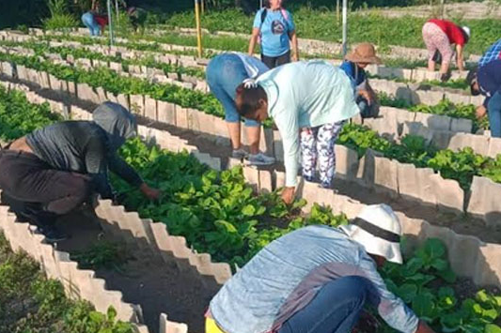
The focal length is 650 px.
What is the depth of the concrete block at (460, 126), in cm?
700.4
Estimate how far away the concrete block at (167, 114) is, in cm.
841.4
